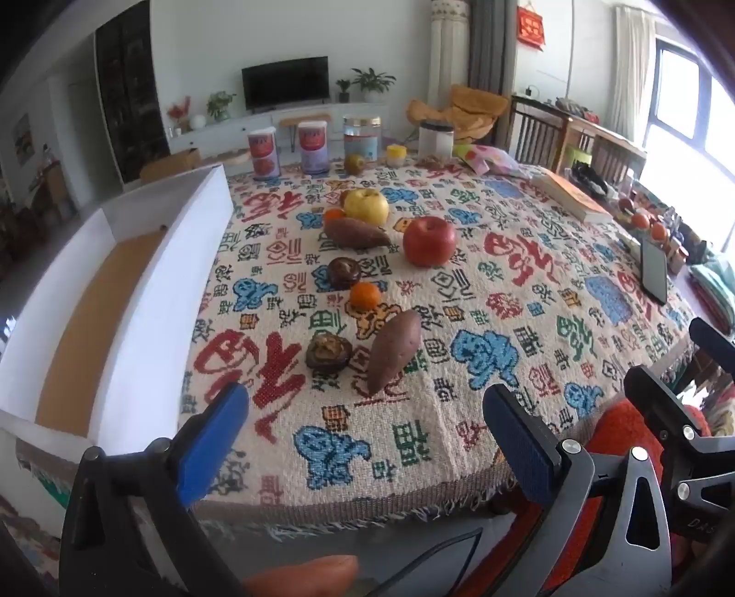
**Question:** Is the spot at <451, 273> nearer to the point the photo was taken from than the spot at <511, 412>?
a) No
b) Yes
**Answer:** a) No

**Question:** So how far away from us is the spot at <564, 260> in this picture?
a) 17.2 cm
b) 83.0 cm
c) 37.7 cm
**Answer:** c) 37.7 cm

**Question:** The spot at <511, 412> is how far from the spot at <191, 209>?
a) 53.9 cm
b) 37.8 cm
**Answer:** b) 37.8 cm

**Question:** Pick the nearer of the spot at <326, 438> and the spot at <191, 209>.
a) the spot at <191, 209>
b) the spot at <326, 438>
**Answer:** b) the spot at <326, 438>

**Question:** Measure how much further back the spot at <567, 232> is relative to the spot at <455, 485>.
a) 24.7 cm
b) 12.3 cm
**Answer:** a) 24.7 cm

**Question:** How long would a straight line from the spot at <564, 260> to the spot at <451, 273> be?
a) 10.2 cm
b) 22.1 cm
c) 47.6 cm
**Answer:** b) 22.1 cm

